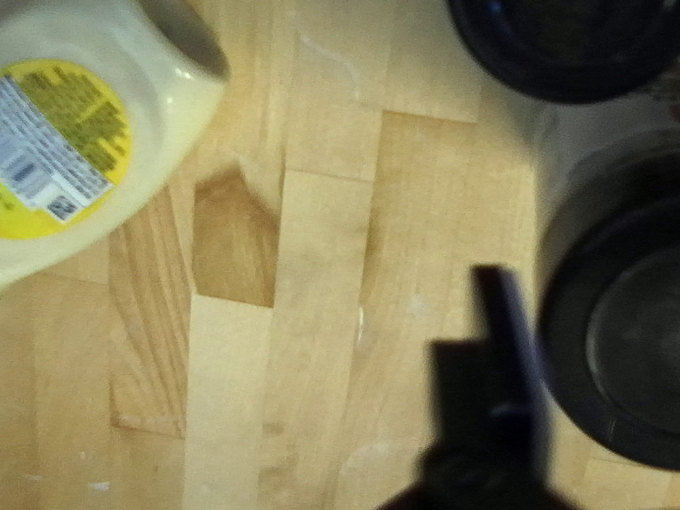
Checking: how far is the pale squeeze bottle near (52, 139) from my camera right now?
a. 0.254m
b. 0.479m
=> a
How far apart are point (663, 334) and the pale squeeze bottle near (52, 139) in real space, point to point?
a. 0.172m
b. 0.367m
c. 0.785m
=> a
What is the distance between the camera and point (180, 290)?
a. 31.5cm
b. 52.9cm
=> a
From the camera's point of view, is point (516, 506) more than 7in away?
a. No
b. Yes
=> a
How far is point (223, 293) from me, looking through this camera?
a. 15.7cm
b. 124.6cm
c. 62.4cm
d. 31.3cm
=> d
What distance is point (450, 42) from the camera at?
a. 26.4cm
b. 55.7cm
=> a
